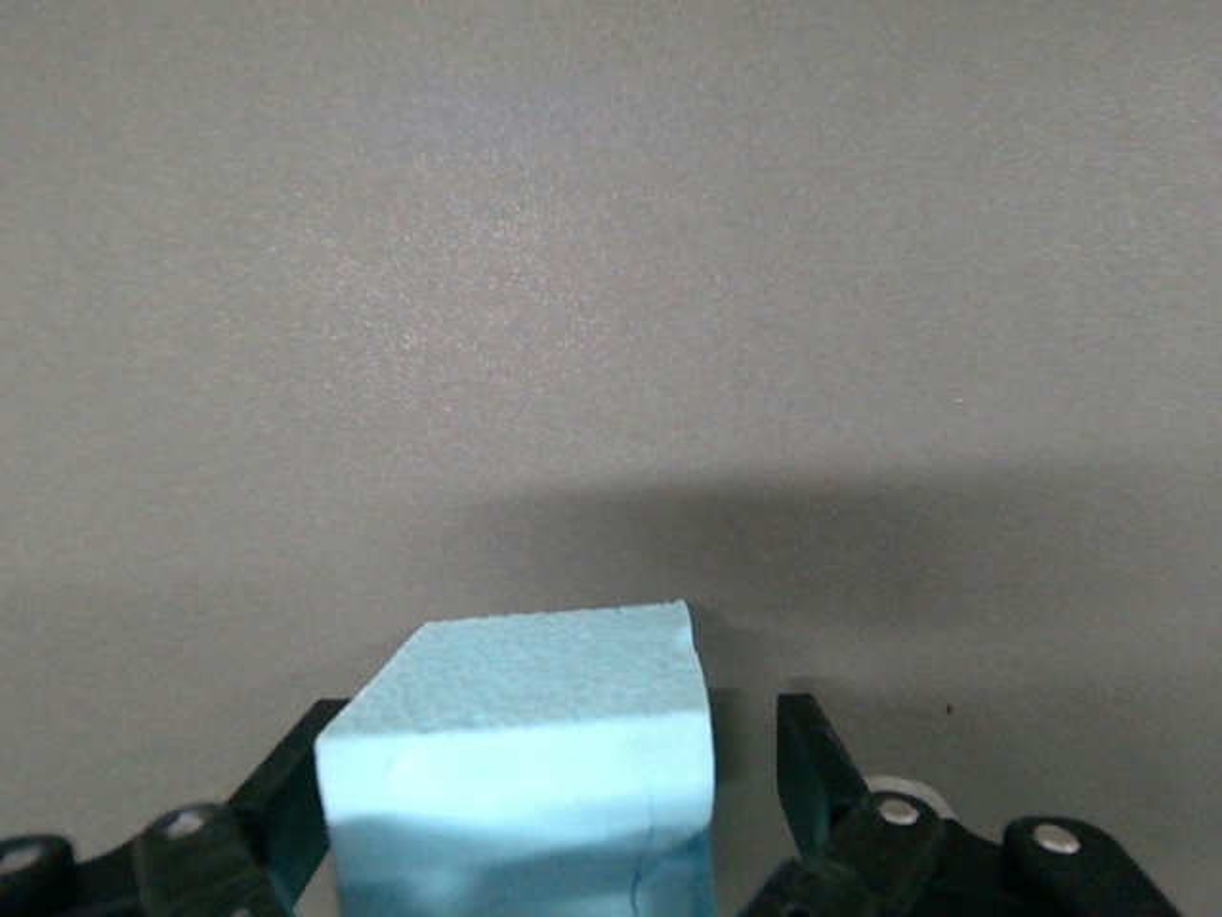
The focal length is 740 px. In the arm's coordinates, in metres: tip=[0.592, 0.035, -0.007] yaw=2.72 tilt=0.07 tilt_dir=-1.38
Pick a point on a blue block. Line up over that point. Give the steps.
Blue block: pixel (520, 767)
Going straight down, the gripper lands at: (570, 746)
Error right in the picture: about 0.000 m
Error up in the picture: about 0.023 m (measured in the arm's xy plane; from this camera angle, the point appears below the landing spot)
Picture right, in the arm's axes = (cos(yaw), sin(yaw)) = (cos(2.72), sin(2.72)) = (-0.912, 0.409)
Picture up, in the arm's axes = (-sin(yaw), cos(yaw)) = (-0.409, -0.912)
Move = error right * picture right + error up * picture up = 0.000 * (-0.912, 0.409) + 0.023 * (-0.409, -0.912) = (-0.009, -0.021) m
Goal = tip + move = (0.592, 0.035) + (-0.009, -0.021) = (0.583, 0.014) m
Distance to move = sqrt((-0.009)^2 + (-0.021)^2) = 0.023 m
Lined up already (within 0.02 m)? 0.023 >= 0.02, so no
